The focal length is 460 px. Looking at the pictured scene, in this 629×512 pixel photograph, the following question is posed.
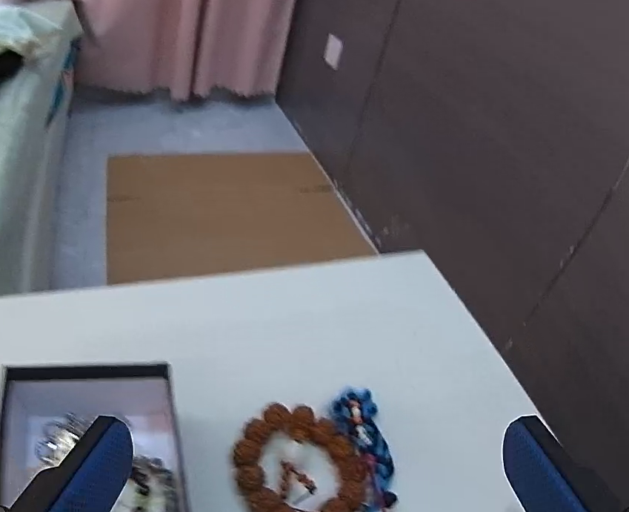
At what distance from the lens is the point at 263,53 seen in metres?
1.646

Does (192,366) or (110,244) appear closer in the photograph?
(192,366)

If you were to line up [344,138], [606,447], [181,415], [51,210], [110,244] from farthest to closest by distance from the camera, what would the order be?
1. [344,138]
2. [110,244]
3. [51,210]
4. [606,447]
5. [181,415]

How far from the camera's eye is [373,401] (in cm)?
32.3

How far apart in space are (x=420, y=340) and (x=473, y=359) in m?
0.053

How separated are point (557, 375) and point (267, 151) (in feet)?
3.826

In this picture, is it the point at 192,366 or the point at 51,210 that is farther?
the point at 51,210

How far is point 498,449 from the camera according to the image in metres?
0.318

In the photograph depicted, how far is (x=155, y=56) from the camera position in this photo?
60.06 inches

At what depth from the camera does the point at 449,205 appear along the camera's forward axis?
0.968m

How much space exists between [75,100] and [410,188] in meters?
1.362

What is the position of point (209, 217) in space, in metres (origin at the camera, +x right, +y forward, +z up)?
(-0.282, 1.201, 0.106)

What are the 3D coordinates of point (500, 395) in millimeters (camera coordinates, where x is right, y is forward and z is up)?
(162, 360, -119)

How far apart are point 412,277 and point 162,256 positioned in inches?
29.68

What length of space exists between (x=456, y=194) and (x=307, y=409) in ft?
2.473

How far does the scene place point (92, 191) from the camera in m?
1.185

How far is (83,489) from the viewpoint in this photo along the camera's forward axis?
0.077 metres

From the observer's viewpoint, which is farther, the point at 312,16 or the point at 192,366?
the point at 312,16

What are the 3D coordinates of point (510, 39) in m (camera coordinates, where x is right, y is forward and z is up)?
(0.374, 0.753, 0.422)

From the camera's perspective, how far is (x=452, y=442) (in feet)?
1.042

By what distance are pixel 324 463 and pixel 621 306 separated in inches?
22.29

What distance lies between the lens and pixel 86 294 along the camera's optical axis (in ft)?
1.145

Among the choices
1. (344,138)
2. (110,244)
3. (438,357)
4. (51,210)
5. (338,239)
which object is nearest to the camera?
(438,357)
